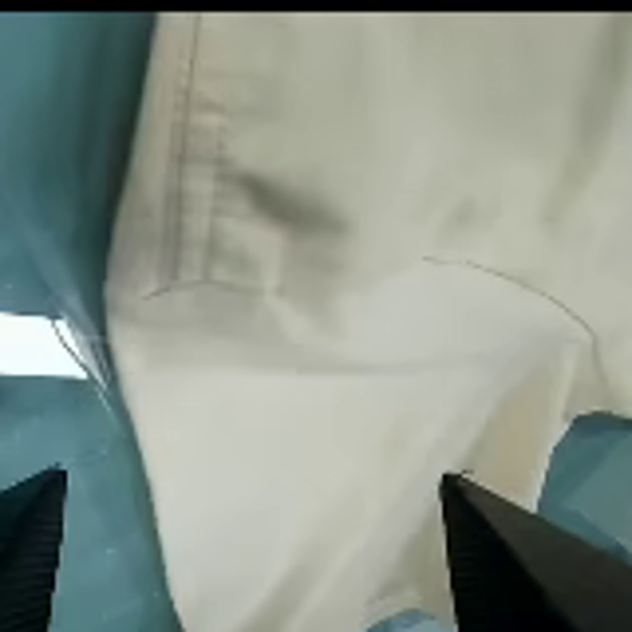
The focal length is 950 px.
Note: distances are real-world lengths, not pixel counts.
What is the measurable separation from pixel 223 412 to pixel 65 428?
4.0 cm

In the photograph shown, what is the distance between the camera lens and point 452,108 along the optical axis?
20.1 cm

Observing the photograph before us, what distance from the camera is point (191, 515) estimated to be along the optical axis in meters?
0.23

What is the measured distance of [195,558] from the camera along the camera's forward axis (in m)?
0.24

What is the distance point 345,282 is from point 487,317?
67mm

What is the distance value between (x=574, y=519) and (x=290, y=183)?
310mm

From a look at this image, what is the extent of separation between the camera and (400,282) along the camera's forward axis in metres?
0.23

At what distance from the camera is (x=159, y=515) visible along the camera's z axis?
0.22 metres

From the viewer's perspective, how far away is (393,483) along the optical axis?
29.1cm

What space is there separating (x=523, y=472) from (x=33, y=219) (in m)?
0.23

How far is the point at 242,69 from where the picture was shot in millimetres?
160

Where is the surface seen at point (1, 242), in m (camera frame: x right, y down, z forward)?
(-0.050, -0.012, 0.150)

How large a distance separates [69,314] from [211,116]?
0.04 m

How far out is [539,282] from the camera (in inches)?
10.78

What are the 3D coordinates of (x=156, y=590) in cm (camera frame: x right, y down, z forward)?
(-4.1, 7.1, 23.9)

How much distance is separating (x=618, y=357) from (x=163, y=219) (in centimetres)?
22.9

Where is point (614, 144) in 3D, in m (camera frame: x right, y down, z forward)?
(0.078, -0.045, 0.255)

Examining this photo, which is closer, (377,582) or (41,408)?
(41,408)

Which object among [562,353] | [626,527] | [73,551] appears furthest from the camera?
[626,527]

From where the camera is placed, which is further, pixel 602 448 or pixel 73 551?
pixel 602 448

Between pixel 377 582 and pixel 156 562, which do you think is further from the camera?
pixel 377 582

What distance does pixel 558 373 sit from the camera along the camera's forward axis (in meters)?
0.32

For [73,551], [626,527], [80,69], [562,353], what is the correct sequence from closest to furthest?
[80,69] → [73,551] → [562,353] → [626,527]
